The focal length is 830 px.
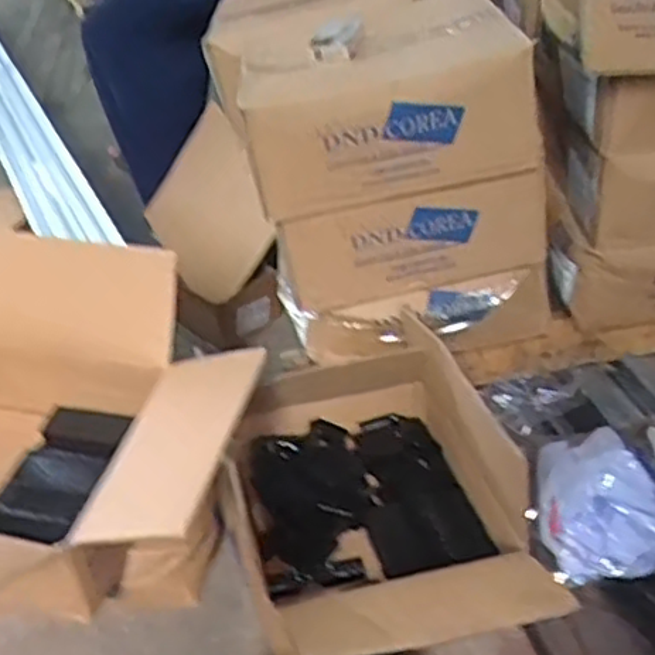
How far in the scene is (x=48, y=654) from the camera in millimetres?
969

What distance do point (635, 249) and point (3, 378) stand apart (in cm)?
81.7

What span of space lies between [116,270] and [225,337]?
44.8 cm

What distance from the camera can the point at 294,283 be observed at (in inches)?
40.21

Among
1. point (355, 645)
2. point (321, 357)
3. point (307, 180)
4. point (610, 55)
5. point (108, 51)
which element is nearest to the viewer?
point (355, 645)

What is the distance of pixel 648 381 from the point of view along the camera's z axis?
3.847 feet

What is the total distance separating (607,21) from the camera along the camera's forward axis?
2.677 ft

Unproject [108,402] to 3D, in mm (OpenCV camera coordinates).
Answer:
(-277, 95, 1036)

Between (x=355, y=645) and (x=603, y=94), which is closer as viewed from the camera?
(x=355, y=645)

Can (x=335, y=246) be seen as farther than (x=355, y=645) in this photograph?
Yes

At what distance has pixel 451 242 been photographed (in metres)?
0.981

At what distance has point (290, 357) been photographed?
3.733 feet

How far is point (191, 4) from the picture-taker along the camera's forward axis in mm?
1344

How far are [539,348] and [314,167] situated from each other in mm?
443

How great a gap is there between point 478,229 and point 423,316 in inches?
5.01

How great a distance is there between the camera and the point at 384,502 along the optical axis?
1.046m

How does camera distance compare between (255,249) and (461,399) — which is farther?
(255,249)

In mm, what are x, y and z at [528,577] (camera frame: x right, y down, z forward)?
(189, 237, 787)

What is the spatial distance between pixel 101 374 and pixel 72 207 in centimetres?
51.0

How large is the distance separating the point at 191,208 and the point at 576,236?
25.96 inches

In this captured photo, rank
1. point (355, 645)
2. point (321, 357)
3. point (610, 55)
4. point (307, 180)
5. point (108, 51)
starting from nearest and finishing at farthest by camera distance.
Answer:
point (355, 645), point (610, 55), point (307, 180), point (321, 357), point (108, 51)

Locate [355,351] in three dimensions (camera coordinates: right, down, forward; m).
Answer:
(0.036, 0.031, 1.078)

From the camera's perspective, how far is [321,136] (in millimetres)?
881
